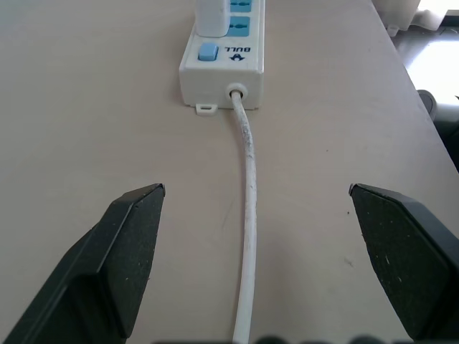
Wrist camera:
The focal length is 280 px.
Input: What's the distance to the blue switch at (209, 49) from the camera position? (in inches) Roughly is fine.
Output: 8 in
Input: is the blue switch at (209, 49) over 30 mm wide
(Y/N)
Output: N
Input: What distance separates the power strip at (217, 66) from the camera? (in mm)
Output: 189 mm
